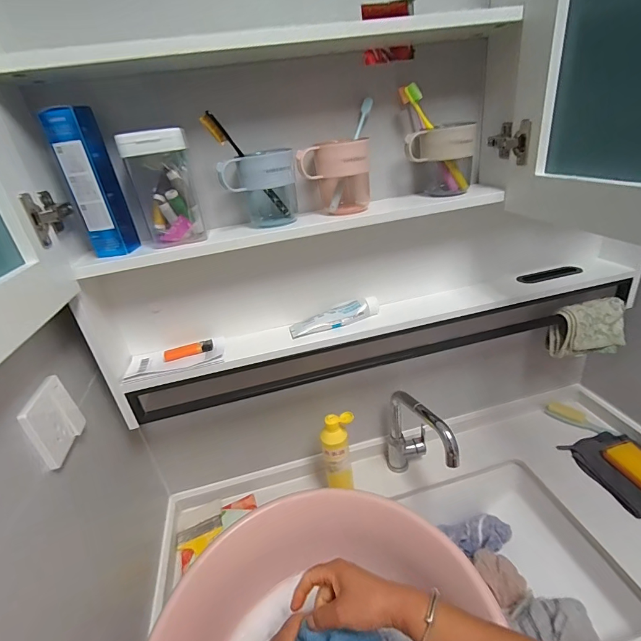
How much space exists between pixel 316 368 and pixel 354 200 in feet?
1.194

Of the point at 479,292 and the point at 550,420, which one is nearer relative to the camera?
the point at 479,292

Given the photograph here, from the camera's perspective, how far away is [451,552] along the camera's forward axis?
0.502 meters

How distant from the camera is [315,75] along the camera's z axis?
0.584m

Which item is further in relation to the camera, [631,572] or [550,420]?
[550,420]

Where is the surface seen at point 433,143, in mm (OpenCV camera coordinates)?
(175, -274, 570)

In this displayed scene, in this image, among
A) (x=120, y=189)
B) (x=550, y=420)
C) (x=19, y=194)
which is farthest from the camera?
(x=550, y=420)

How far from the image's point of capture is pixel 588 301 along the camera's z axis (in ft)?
2.413

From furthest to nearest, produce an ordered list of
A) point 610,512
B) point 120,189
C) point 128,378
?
point 610,512, point 128,378, point 120,189

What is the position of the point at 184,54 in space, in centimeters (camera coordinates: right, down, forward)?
(-20.9, -40.7, 56.3)

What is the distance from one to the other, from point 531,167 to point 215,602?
75.3 centimetres

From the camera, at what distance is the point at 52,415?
45.4 cm

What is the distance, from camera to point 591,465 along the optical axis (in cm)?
77.7

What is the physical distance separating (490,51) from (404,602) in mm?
769

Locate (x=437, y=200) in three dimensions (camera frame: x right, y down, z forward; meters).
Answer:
(0.191, -0.197, 0.603)

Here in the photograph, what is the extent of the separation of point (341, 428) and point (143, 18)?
2.844ft

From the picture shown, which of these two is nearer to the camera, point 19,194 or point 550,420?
point 19,194

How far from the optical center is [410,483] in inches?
33.00

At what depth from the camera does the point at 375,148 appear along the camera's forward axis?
2.035 feet

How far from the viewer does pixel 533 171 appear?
516mm

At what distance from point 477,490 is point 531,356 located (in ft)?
1.176

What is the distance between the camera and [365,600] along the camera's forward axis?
1.332ft

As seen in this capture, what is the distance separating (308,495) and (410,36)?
738 millimetres
